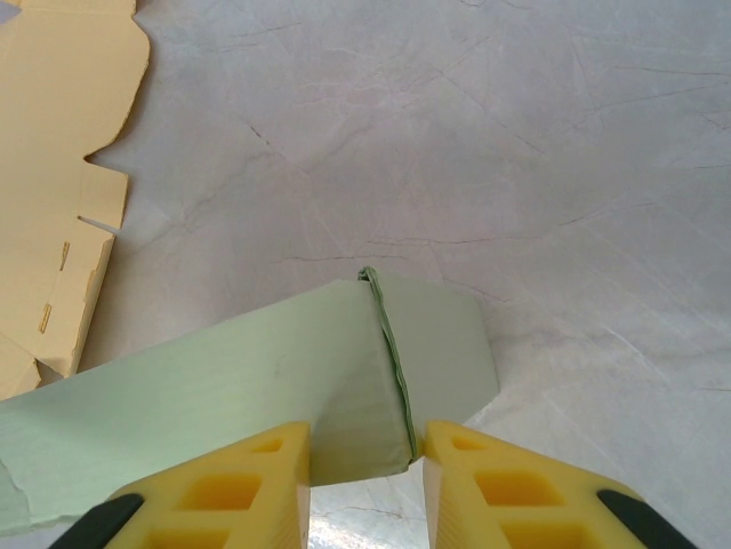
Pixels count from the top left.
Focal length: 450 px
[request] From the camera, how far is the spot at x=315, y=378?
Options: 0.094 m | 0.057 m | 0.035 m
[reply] 0.094 m
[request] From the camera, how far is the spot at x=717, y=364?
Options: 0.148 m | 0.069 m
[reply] 0.148 m
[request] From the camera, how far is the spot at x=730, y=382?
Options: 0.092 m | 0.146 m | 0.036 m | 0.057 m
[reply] 0.146 m
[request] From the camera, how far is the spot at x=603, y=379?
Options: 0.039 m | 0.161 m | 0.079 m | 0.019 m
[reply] 0.161 m
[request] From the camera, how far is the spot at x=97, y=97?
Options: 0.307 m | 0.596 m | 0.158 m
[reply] 0.307 m
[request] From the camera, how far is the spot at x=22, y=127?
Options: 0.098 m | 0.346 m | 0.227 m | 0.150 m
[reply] 0.346 m
